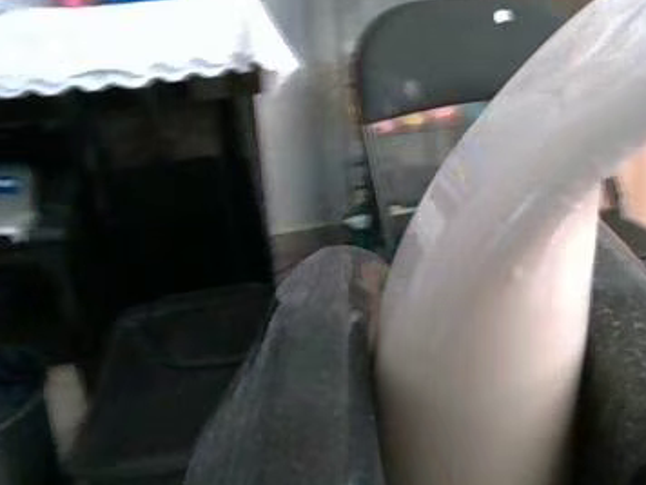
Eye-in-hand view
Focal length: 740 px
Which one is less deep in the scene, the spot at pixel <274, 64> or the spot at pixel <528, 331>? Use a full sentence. Between the spot at pixel <274, 64> and the spot at pixel <528, 331>, the lens is nearest to the spot at pixel <528, 331>.
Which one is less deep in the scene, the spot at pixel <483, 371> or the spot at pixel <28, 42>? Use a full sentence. Between the spot at pixel <483, 371> and the spot at pixel <28, 42>, the lens is nearest to the spot at pixel <483, 371>.
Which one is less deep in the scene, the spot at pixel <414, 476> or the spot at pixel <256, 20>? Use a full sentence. Between the spot at pixel <414, 476> and the spot at pixel <256, 20>, the lens is nearest to the spot at pixel <414, 476>.
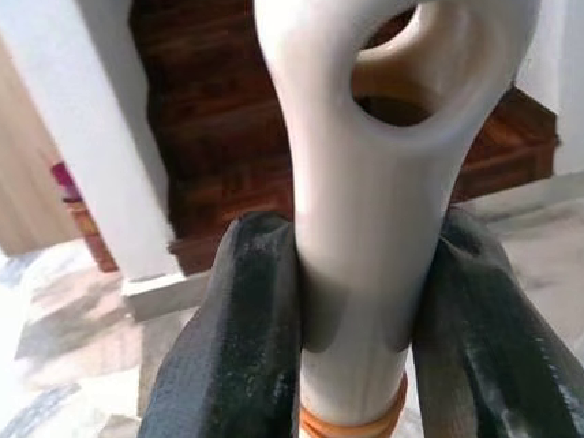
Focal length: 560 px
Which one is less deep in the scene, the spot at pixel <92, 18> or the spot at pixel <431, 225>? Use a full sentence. Between the spot at pixel <92, 18> and the spot at pixel <431, 225>, the lens is nearest to the spot at pixel <431, 225>.
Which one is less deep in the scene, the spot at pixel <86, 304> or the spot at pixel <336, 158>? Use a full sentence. Between the spot at pixel <86, 304> and the spot at pixel <336, 158>, the lens is nearest to the spot at pixel <336, 158>.
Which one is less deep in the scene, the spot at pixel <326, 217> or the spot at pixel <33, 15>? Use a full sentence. Between the spot at pixel <326, 217> and the spot at pixel <33, 15>, the lens is nearest to the spot at pixel <326, 217>.
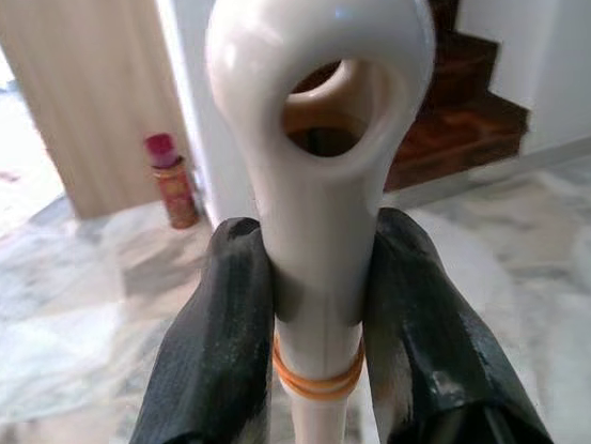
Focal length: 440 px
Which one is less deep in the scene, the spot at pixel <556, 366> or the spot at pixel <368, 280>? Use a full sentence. Between the spot at pixel <556, 366> and the spot at pixel <368, 280>, the lens is nearest to the spot at pixel <368, 280>.
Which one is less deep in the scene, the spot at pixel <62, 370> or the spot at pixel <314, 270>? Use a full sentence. Between the spot at pixel <62, 370> and the spot at pixel <314, 270>, the lens is nearest to the spot at pixel <314, 270>.
